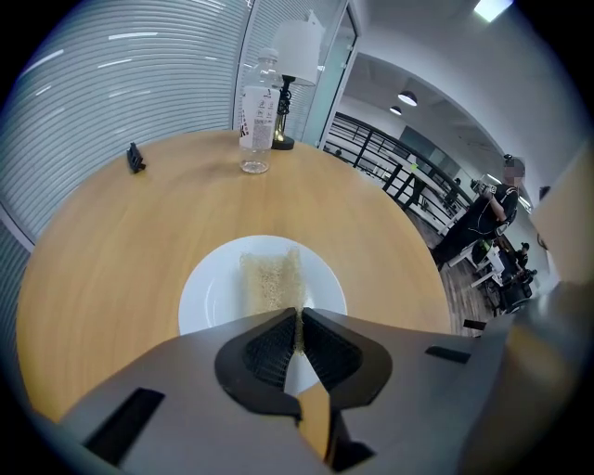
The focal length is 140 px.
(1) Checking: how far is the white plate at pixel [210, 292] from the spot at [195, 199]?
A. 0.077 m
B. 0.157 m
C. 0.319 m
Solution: B.
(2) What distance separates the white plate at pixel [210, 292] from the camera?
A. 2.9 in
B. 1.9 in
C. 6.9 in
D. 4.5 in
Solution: D.
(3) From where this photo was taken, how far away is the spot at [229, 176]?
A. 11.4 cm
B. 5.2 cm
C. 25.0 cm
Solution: C.
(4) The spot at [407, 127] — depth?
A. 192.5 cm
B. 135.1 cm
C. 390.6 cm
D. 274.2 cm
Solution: D.
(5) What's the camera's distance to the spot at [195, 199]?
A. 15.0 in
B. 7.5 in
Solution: B.
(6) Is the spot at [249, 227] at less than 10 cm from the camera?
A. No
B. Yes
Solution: A.
